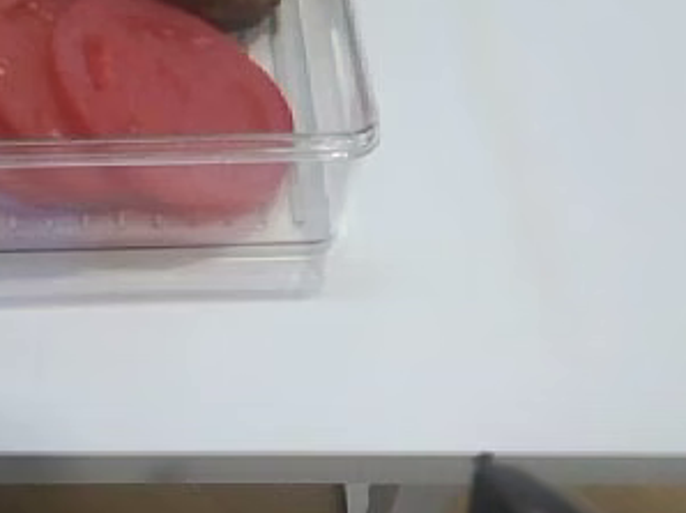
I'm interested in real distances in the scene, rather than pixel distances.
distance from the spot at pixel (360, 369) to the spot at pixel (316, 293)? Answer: 29mm
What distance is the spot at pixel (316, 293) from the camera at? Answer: 335mm
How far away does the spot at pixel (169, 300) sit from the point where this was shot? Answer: 326mm
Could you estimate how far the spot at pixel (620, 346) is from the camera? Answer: 337mm
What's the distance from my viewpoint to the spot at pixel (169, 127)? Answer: 329mm
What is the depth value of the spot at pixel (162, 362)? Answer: 312mm
